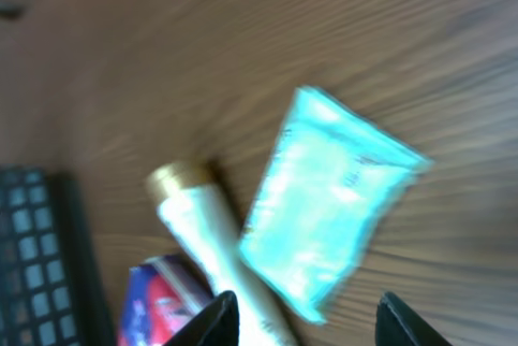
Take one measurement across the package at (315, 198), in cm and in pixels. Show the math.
Physical size ≈ 12.6 cm
Edges: (262, 276), (367, 123)
Size in pixels = √((367 − 262)² + (276 − 123)²) = 186 px
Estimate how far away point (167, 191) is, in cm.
26.9
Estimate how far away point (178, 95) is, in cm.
33.2
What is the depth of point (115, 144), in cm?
42.3
